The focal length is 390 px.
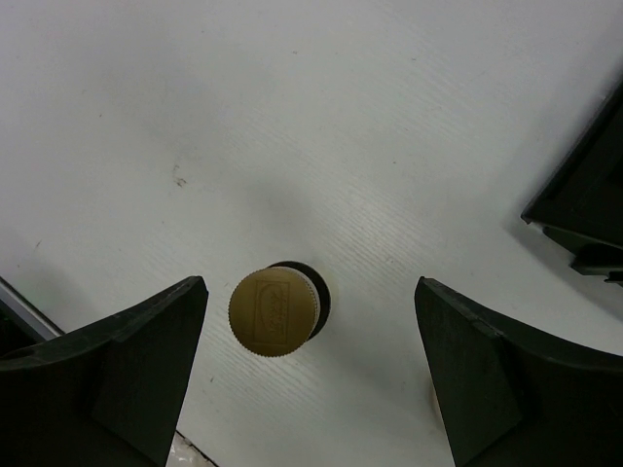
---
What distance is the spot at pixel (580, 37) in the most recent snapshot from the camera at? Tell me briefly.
I'd estimate 0.276 meters.
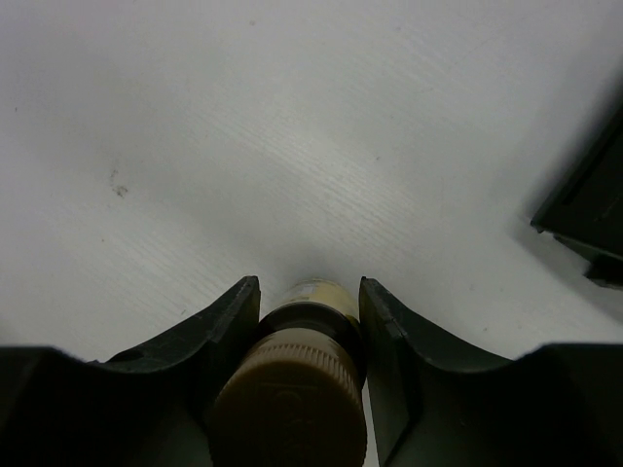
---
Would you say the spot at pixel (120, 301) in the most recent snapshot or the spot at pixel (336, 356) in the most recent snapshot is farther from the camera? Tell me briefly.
I think the spot at pixel (120, 301) in the most recent snapshot.
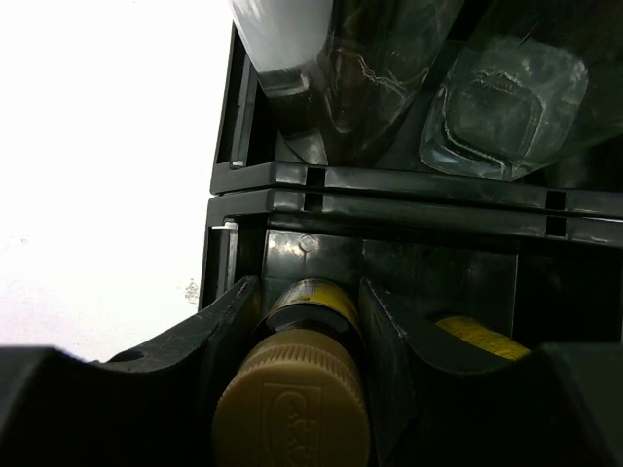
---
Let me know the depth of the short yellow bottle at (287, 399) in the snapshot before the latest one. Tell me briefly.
About 0.069 meters.
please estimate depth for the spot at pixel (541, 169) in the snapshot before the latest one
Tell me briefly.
0.224 meters.
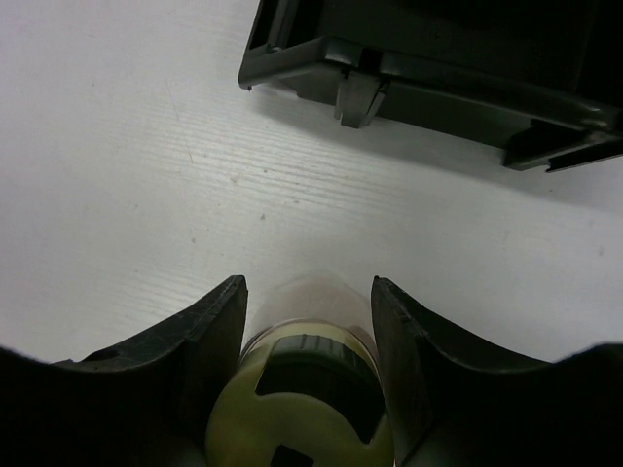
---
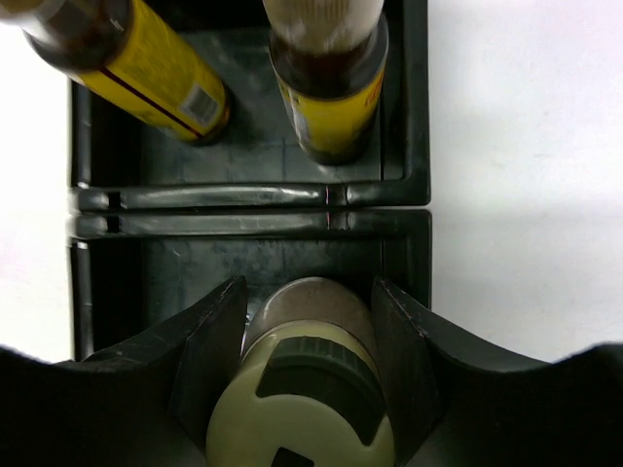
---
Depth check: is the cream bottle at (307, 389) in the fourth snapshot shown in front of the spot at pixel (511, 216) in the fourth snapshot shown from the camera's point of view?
yes
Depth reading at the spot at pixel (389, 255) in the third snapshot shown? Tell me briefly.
It's about 0.212 meters away.
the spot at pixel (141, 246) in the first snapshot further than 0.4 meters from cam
no
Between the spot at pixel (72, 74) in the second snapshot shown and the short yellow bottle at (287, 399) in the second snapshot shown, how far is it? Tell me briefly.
Straight line: 0.251 meters.
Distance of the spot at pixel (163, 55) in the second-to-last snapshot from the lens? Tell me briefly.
Maybe 0.206 meters.
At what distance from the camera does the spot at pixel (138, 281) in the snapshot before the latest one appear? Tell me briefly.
0.206 meters or so.
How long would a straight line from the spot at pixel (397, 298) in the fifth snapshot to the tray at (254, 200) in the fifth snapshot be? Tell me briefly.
That's roughly 0.061 meters.
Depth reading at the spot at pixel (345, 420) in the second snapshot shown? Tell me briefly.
It's 0.068 meters away.
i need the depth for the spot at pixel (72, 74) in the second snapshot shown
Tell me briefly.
It's 0.233 meters away.
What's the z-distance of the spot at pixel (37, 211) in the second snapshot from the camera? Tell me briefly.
0.231 meters, roughly.
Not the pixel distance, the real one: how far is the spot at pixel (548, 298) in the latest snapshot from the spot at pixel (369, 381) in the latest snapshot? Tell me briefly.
About 0.158 meters apart.
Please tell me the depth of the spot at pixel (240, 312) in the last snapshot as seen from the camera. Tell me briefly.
Approximately 0.139 meters.
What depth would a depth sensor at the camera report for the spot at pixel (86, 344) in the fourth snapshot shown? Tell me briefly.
About 0.207 meters.
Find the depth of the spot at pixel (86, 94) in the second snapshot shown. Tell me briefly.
About 0.233 meters from the camera.
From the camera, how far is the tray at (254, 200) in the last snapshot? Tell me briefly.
The tray at (254, 200) in the last snapshot sits about 0.140 meters away.
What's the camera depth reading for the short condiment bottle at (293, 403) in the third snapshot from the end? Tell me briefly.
Its depth is about 0.070 meters.
